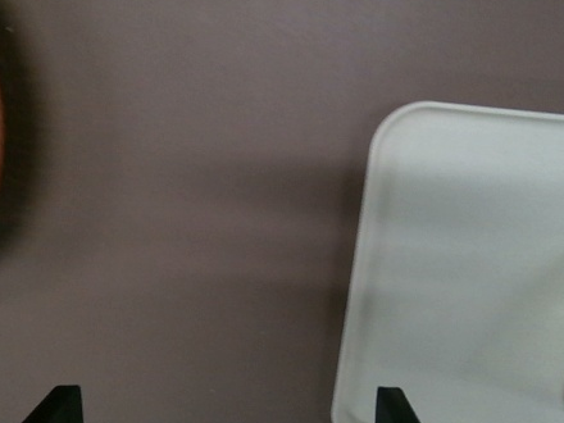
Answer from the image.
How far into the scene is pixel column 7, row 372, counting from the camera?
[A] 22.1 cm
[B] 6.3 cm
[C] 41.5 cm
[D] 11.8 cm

[C]

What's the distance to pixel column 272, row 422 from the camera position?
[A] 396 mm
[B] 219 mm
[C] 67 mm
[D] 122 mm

[A]

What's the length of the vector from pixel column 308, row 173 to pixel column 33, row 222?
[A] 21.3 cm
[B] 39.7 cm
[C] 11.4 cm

[A]

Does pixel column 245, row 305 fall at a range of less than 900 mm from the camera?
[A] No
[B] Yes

[B]

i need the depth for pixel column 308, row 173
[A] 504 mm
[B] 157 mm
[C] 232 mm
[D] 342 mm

[D]

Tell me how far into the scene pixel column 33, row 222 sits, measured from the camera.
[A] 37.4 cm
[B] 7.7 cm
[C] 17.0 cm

[A]

